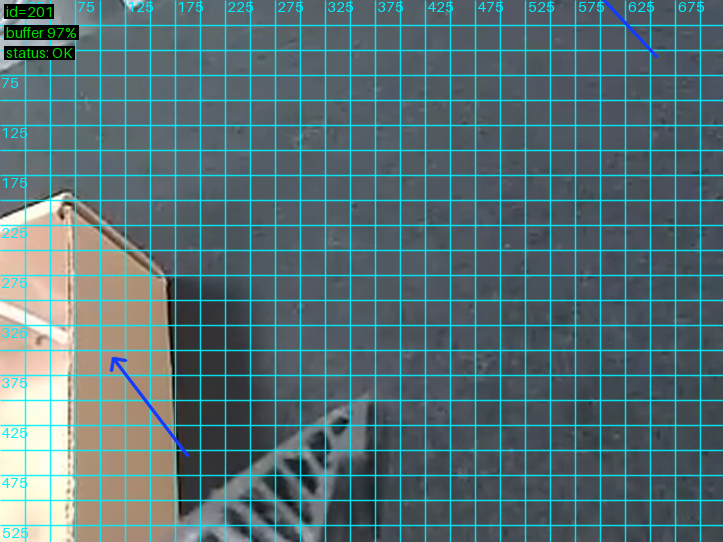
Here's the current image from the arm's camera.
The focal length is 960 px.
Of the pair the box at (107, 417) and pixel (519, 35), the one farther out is pixel (519, 35).
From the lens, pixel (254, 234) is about 0.330 metres away.
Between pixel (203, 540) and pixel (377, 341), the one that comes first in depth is pixel (203, 540).
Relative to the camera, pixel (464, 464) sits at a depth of 0.249 metres.
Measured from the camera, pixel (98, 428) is 0.258 metres away.
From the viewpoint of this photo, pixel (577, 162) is 0.280 metres away.
